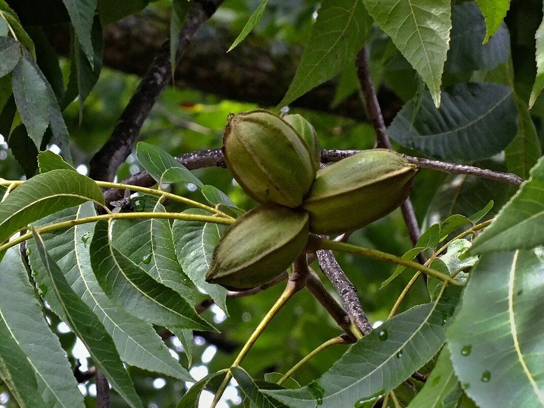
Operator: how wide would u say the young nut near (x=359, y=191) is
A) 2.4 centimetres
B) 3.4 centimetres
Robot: A
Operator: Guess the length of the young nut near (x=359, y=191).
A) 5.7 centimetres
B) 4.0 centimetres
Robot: B
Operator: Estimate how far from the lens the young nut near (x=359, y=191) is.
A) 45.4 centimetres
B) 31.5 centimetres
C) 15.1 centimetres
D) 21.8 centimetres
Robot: B
